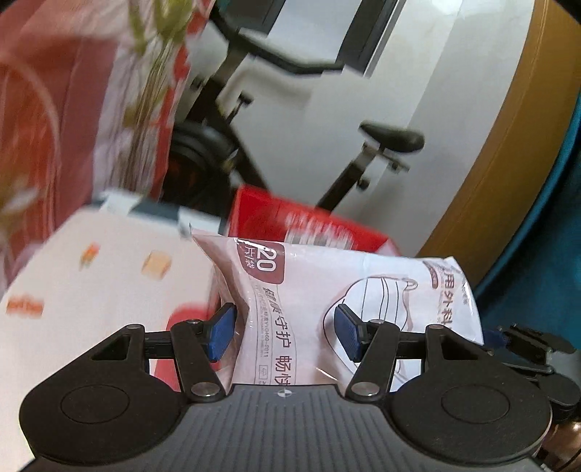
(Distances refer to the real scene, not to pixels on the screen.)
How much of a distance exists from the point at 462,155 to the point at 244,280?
90.6 cm

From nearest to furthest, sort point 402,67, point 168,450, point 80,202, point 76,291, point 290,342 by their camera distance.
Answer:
point 168,450 → point 290,342 → point 76,291 → point 80,202 → point 402,67

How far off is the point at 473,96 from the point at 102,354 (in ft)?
3.68

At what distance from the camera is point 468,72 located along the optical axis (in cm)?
71.4

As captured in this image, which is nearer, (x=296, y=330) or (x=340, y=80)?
(x=296, y=330)

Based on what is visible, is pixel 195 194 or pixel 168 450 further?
pixel 195 194

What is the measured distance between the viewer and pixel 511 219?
69.7cm

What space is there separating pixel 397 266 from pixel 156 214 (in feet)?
1.57

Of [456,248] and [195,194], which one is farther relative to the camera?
[195,194]

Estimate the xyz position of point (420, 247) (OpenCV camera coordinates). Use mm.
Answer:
(461, 5, 853)

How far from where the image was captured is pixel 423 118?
1.00m

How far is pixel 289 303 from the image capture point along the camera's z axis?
0.15 meters

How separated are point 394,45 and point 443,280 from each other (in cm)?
122.1

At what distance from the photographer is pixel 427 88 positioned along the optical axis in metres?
0.99

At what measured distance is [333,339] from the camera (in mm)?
147

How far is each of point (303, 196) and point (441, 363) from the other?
1.27 metres

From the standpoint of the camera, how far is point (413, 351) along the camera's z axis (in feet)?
0.31

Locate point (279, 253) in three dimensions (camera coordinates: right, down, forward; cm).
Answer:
(-0.4, 0.5, 16.4)

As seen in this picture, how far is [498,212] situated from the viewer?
68.2 centimetres

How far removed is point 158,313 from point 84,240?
19.8 centimetres

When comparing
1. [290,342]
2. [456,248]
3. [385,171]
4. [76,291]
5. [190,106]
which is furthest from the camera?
[385,171]

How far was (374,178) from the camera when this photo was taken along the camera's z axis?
127.1 cm

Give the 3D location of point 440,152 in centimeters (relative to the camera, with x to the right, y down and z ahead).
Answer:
(57.7, -34.9, 85.8)
